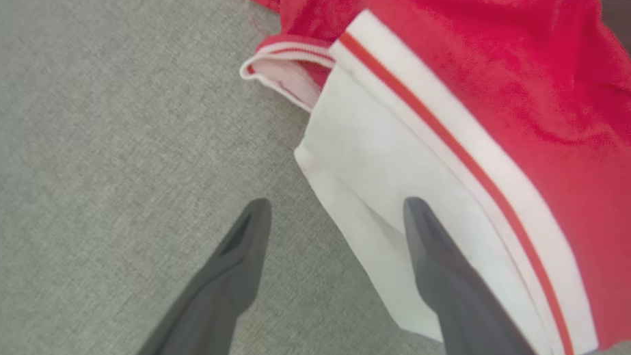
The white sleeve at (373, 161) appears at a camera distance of 0.117 metres.
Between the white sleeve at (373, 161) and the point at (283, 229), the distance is 0.060 metres.
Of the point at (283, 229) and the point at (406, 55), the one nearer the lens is the point at (406, 55).
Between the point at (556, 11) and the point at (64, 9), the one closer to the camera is the point at (556, 11).
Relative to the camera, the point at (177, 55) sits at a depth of 0.172 metres.
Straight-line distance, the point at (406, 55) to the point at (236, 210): 0.102 metres.
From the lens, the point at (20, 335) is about 0.171 metres away.
